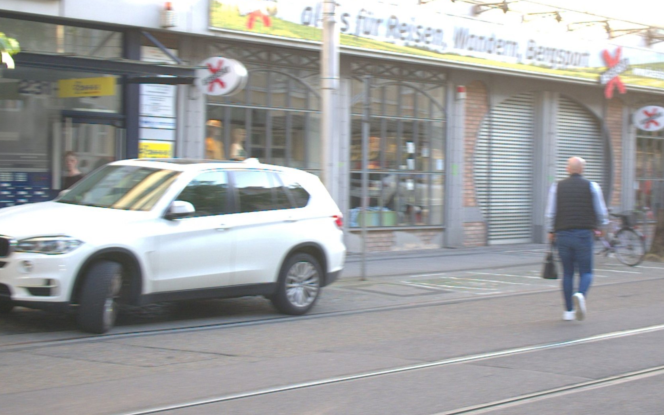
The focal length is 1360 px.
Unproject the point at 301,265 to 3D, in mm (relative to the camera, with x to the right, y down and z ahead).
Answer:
(-351, 670, 15756)

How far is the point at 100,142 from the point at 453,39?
7.98 meters

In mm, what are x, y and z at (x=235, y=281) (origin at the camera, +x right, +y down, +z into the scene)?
(-1043, 793, 14738)

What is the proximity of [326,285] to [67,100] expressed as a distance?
7.71 m

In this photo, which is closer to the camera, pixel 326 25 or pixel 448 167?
pixel 326 25

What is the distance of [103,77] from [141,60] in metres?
2.27

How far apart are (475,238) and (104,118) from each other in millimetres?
9600

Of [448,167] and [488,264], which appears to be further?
[448,167]

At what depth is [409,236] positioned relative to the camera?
26334 millimetres

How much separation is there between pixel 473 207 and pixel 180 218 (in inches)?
562

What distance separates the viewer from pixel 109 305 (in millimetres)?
13311

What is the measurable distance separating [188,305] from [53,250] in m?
1.77

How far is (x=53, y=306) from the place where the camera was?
1336 cm

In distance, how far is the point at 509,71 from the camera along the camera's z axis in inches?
1090

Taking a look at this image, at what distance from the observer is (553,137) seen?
99.6ft

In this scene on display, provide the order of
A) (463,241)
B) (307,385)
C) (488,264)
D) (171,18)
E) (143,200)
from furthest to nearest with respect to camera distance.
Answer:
(463,241) > (488,264) > (171,18) > (143,200) > (307,385)

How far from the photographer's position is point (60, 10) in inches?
745

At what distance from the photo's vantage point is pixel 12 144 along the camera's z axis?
1904 centimetres

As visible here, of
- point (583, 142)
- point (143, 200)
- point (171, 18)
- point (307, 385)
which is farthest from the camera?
point (583, 142)

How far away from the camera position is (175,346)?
13472 millimetres

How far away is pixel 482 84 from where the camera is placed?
2797 centimetres

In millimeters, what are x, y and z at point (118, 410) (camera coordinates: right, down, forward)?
(-1467, 1382, 9340)

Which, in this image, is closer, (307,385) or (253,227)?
(307,385)
